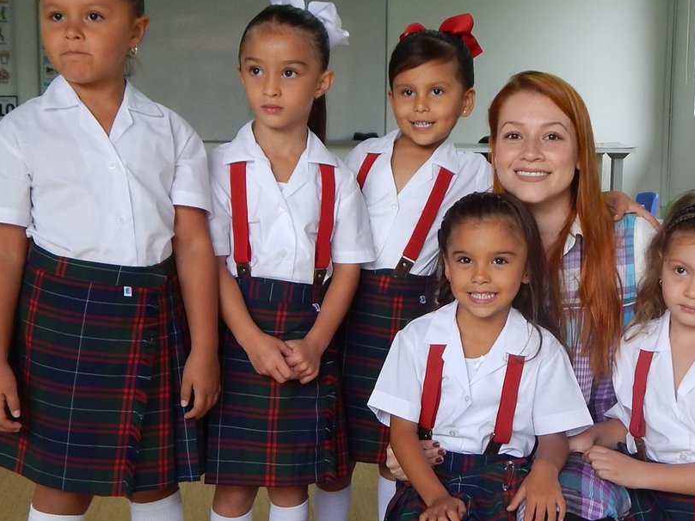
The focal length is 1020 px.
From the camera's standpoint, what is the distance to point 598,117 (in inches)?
295

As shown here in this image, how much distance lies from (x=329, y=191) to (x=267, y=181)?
10cm

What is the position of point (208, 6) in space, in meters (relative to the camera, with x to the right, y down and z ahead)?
(-0.96, -1.76, 7.13)

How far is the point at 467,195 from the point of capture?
5.37ft

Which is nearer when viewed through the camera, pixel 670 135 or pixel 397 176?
pixel 397 176

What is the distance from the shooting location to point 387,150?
186cm

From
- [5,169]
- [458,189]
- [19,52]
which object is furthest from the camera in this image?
[19,52]

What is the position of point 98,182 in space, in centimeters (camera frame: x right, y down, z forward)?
(-37, -12, 153)

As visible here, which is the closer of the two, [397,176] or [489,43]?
[397,176]

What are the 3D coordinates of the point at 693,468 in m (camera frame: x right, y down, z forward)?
(0.54, 0.33, 1.57)

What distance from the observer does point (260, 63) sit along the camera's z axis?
165 cm

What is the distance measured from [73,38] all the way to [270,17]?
0.32 meters

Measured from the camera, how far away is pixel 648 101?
751cm

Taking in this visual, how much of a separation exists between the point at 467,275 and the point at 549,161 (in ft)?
0.91

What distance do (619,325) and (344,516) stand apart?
632mm

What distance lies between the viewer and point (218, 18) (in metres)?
7.15

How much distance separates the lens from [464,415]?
1.59 m

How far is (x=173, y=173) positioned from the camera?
1615 millimetres

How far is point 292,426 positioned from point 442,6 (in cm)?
598

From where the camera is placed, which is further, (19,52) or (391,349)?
(19,52)

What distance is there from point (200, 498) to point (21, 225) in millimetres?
1205

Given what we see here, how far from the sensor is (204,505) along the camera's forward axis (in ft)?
8.22

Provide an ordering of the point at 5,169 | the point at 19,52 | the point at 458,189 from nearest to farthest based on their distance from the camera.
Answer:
the point at 5,169
the point at 458,189
the point at 19,52
